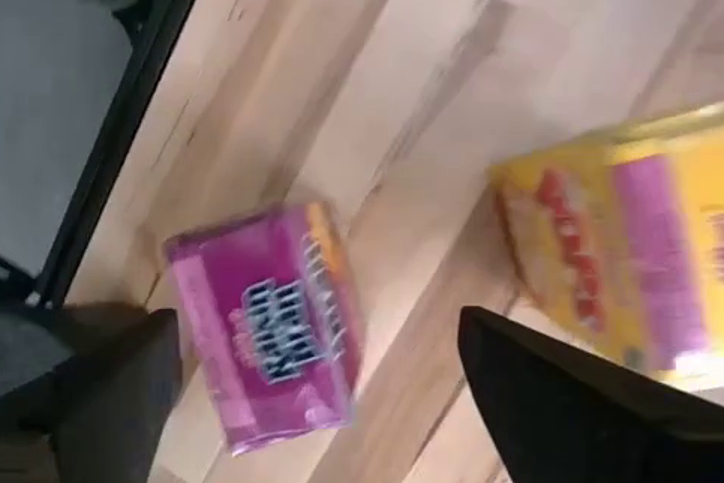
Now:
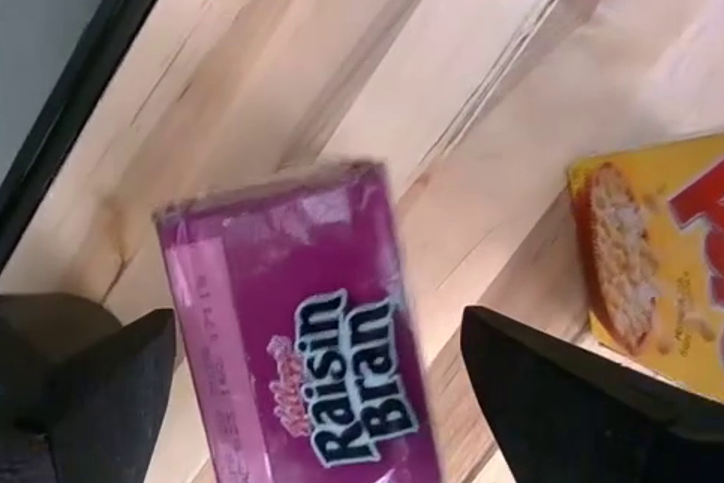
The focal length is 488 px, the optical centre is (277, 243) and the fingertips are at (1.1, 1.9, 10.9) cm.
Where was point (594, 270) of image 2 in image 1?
[513, 248]
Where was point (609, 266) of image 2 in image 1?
[520, 243]
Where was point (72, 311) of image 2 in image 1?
[119, 312]
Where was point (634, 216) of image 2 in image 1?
[523, 206]
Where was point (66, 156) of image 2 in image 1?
[107, 199]
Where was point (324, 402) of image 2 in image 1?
[265, 345]
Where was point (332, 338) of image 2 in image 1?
[267, 306]
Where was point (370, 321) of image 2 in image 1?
[288, 294]
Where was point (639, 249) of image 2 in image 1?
[528, 230]
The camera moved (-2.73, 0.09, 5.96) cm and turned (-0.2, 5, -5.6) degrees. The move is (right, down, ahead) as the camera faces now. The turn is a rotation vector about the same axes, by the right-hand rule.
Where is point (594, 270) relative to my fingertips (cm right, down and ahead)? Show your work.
Same point in image 1: (513, 248)
Lens distortion: small
With the camera's turn undone = (513, 248) rotated by (0.2, -5, 5.6) degrees = (461, 266)
Disparity in x = 461 - 594 = -133 px
Pixels from centre = 461 - 277 = 184 px
Depth = (focal length * move right - pixels from centre * move ahead) / disparity = (488 * (-2.73) - 184 * 5.96) / (-133) = (-1332.24 - 1096.64) / (-133) = -2428.88 / (-133) = 18.3 cm
Right of the camera = (x - centre x) * depth / focal length = (594 - 277) * 18.3 / 488 = 11.9 cm
Down from the camera = (y - centre y) * depth / focal length = (270 - 243) * 18.3 / 488 = 1.0 cm
Offset = (right, down, depth) - fingertips = (11.9, 1.0, 18.3) - (1.1, 1.9, 10.9) = (10.8, -0.9, 7.4) cm
Between the fingers? no
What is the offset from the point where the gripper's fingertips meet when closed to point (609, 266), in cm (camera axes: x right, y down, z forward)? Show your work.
Same point in image 1: (520, 243)
Lens distortion: small
With the camera's turn undone = (520, 243) rotated by (0.2, -5, 5.6) degrees = (468, 262)
Disparity in x = 468 - 609 = -141 px
Pixels from centre = 468 - 277 = 191 px
Depth = (focal length * move right - pixels from centre * move ahead) / disparity = (488 * (-2.73) - 191 * 5.96) / (-141) = (-1332.24 - 1138.36) / (-141) = -2470.6 / (-141) = 17.5 cm
Right of the camera = (x - centre x) * depth / focal length = (609 - 277) * 17.5 / 488 = 11.9 cm
Down from the camera = (y - centre y) * depth / focal length = (266 - 243) * 17.5 / 488 = 0.8 cm
Offset = (right, down, depth) - fingertips = (11.9, 0.8, 17.5) - (1.1, 1.9, 10.9) = (10.8, -1.1, 6.6) cm
Between the fingers? no
